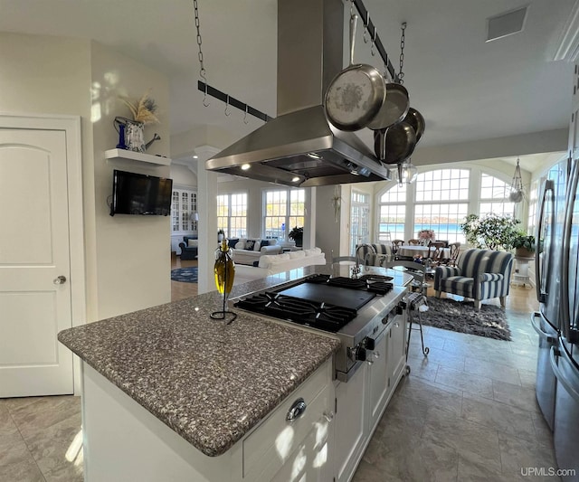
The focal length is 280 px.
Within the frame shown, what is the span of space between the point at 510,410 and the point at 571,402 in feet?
2.83

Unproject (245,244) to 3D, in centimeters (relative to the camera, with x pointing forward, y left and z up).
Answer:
(880, 136, -11)

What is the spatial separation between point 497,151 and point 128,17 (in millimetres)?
4888

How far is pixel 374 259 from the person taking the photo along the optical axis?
18.4 feet

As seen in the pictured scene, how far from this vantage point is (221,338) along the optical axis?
118 centimetres

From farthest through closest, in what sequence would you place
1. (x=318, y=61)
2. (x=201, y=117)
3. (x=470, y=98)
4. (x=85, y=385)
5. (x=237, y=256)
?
(x=237, y=256) → (x=201, y=117) → (x=470, y=98) → (x=318, y=61) → (x=85, y=385)

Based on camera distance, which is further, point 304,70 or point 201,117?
point 201,117

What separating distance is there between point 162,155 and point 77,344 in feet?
6.88

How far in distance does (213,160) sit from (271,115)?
2446 mm

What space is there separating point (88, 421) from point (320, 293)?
1286 mm

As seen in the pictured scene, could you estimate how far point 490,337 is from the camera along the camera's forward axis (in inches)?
136

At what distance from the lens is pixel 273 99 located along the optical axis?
327 cm

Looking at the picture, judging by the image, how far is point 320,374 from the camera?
3.53 ft

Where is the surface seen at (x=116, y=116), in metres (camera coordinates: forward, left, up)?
(2.39, 1.46, 1.05)

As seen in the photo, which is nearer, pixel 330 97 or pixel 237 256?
pixel 330 97

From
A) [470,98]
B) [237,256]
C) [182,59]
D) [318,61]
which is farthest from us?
[237,256]

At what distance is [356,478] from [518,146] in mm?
4819

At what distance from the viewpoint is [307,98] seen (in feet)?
5.16

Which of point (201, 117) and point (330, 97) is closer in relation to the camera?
point (330, 97)

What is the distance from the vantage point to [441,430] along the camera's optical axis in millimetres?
1932

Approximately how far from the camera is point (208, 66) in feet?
8.63

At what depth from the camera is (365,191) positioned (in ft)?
30.6

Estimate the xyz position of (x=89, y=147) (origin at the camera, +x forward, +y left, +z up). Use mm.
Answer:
(2252, 1593, 741)
